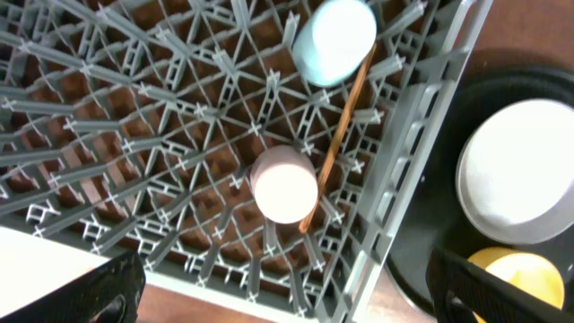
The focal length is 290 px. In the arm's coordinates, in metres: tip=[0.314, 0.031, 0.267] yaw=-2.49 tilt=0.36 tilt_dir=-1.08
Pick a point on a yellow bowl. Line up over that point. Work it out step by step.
Yellow bowl: pixel (523, 268)
Spot straight below the gripper: (275, 181)
Offset right in the image ≈ 0.337 m
Offset up in the image ≈ -0.136 m
Image right, in the arm's axes = (cos(yaw), sin(yaw)) = (cos(-2.49), sin(-2.49)) = (-0.795, -0.606)
Image up, in the arm's axes = (-sin(yaw), cos(yaw)) = (0.606, -0.795)
Move = offset right × image right + offset up × image up = 0.337 × (-0.795, -0.606) + (-0.136) × (0.606, -0.795) = (-0.350, -0.096) m
Target = tip + move = (0.314, 0.031) + (-0.350, -0.096) = (-0.036, -0.065) m
Distance to move = √((-0.350)² + (-0.096)²) = 0.363 m
Lined up to begin with (within 0.02 m)? 0.363 ≥ 0.02, so no
